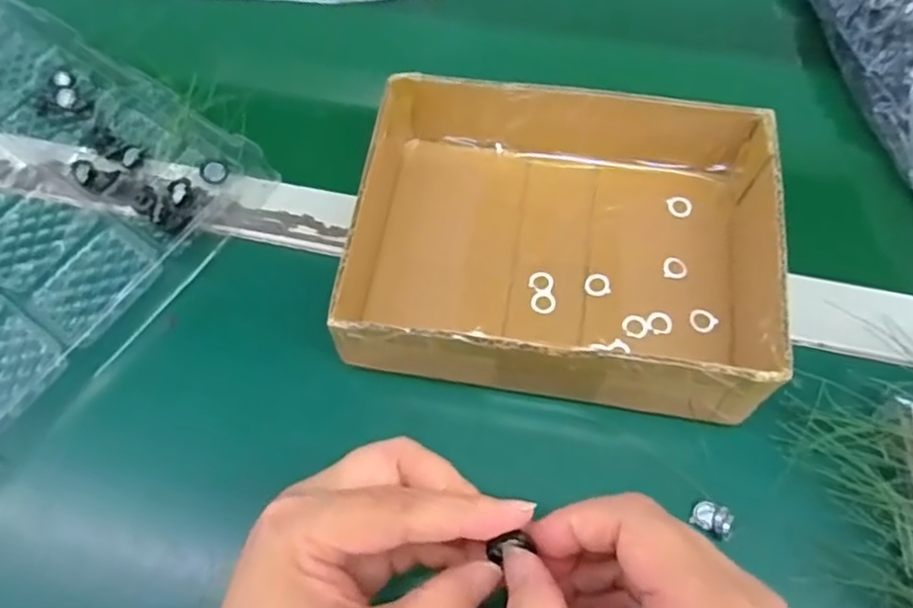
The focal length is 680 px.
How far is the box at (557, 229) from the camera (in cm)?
35.5
